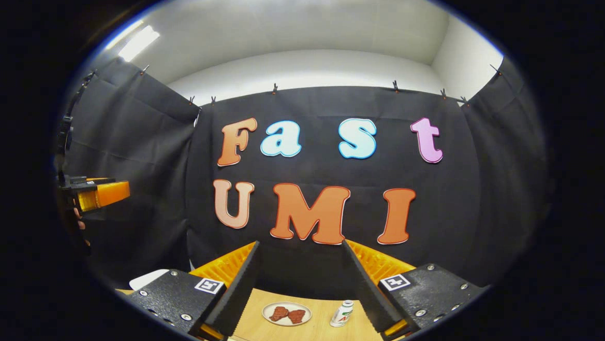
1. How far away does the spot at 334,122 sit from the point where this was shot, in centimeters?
85.6
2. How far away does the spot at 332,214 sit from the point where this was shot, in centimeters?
73.1
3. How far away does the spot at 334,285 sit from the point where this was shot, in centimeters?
64.5
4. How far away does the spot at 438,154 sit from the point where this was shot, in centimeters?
68.9
